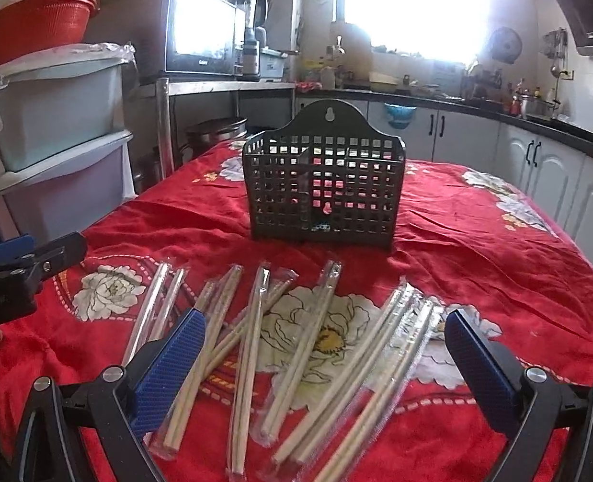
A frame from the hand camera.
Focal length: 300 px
Query: camera distance: the spot at (255, 426) less than the spot at (279, 171)?
Result: yes
Query: camera distance: the dark perforated utensil caddy at (324, 189) less than the spot at (351, 450)?
Result: no
Query: camera distance: the spot at (197, 3) less than the spot at (230, 392)?
Result: no
